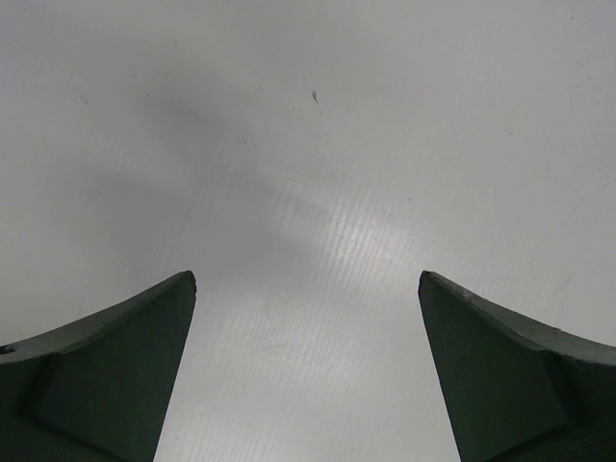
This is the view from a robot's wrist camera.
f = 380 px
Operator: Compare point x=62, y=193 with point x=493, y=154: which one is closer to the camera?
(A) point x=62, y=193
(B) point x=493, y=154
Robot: A
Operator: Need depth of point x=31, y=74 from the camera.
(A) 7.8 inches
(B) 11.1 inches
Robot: A
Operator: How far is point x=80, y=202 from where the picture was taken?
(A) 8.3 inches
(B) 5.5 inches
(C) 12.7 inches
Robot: A
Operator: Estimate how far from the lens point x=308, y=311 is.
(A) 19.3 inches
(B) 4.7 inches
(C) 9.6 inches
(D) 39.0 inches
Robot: C
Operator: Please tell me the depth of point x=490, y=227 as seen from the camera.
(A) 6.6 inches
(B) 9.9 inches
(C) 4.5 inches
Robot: B
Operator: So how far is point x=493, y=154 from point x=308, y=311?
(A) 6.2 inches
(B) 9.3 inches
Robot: A
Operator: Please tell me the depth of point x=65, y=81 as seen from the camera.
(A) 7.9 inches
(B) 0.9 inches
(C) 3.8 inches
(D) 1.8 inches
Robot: A
